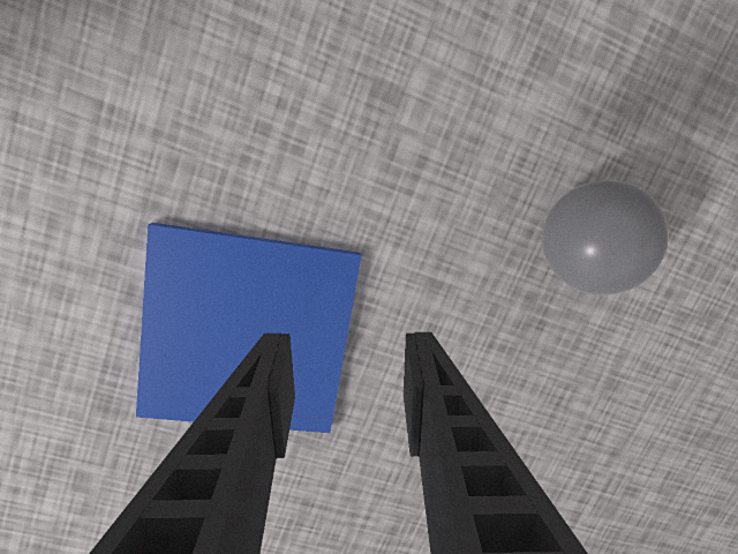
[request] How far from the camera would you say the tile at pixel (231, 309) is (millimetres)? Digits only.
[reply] 193
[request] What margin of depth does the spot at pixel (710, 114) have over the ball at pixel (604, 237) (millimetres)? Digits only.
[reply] 34
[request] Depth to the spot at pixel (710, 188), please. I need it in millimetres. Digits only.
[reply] 210
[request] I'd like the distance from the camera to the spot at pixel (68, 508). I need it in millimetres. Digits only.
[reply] 214
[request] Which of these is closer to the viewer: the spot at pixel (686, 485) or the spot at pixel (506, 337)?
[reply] spot at pixel (506, 337)
